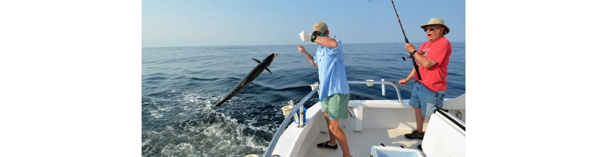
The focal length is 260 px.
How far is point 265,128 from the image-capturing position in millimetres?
5474

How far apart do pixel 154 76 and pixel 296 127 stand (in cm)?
1260

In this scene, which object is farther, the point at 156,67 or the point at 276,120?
the point at 156,67

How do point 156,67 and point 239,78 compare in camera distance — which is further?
point 156,67

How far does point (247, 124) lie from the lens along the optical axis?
18.9ft

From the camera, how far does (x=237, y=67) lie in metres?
13.2

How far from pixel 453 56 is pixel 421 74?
1861 cm

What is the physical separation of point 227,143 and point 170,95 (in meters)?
5.13

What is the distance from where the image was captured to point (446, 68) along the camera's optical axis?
9.11ft

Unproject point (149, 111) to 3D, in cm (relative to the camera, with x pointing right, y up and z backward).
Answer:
(-409, -90, -699)

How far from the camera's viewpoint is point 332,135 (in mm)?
2889

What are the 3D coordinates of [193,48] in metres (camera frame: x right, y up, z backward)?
(-23.83, 6.62, -57.74)

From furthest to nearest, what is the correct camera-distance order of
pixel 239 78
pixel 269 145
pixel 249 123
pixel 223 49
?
pixel 223 49, pixel 239 78, pixel 249 123, pixel 269 145

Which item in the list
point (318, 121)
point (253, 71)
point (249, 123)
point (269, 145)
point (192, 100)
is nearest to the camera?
point (269, 145)

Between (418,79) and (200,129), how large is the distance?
177 inches

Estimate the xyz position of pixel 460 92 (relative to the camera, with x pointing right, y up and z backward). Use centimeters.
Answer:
(505, -45, -807)

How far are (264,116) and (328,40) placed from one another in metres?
4.36

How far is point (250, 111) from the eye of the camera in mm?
6687

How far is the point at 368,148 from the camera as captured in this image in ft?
10.1

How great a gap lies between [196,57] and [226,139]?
831 inches

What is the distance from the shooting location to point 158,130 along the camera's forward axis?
221 inches

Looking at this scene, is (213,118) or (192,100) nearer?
(213,118)

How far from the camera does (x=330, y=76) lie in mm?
2363
